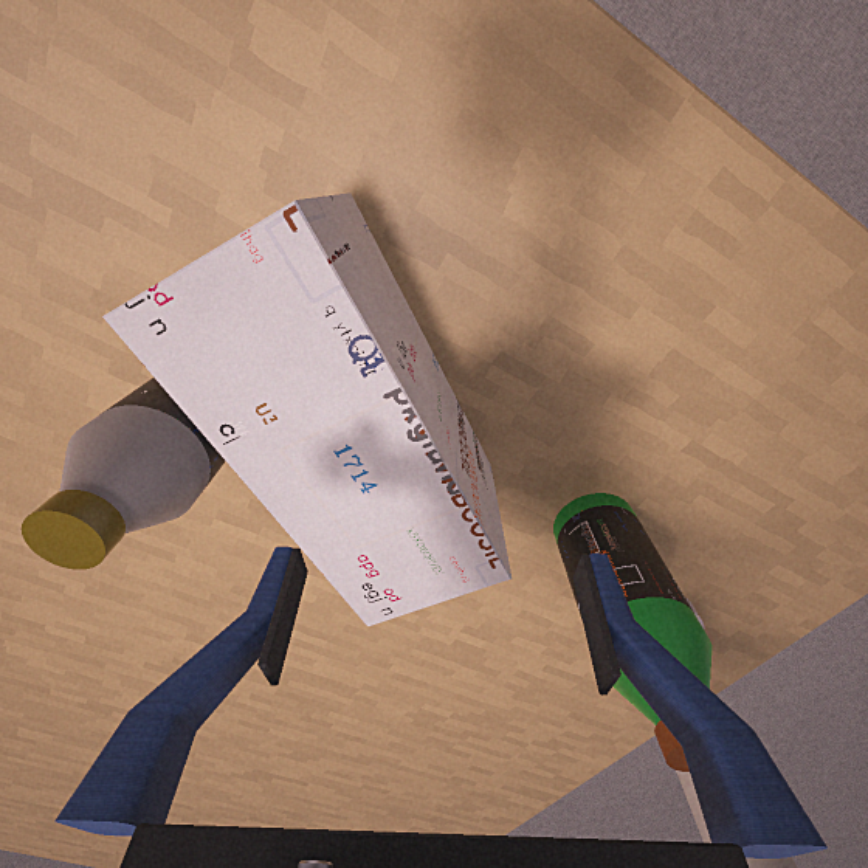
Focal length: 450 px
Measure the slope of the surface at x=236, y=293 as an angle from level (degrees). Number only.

0

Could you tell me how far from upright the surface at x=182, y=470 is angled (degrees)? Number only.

28

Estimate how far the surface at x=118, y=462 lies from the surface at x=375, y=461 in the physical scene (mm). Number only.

107

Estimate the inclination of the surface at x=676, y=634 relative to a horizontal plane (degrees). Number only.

60

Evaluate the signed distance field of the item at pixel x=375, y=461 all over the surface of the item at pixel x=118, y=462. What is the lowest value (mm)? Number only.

20

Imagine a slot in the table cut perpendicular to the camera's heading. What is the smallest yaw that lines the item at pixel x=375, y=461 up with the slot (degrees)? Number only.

64

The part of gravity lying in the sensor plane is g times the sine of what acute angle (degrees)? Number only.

29

